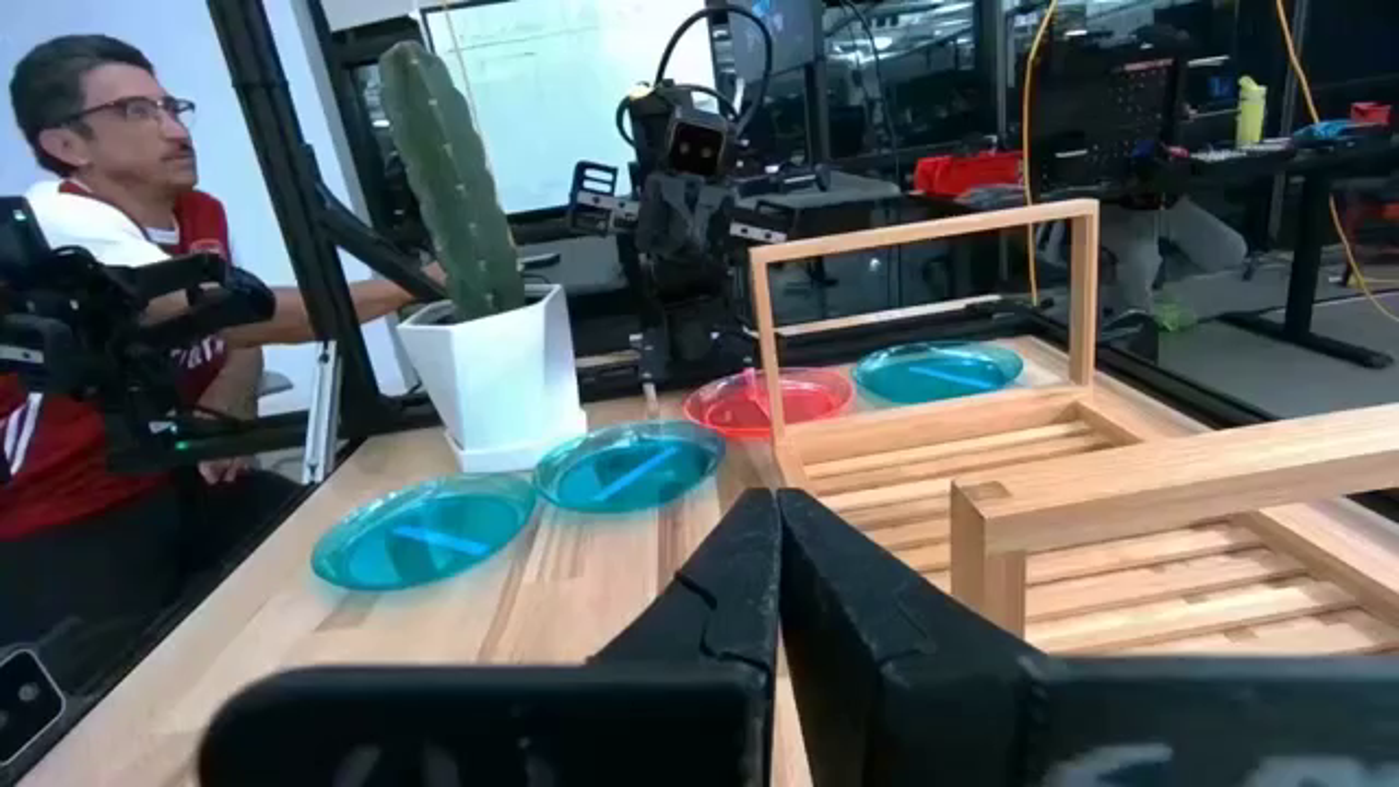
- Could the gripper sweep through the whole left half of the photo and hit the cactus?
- yes
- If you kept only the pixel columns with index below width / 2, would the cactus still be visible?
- yes
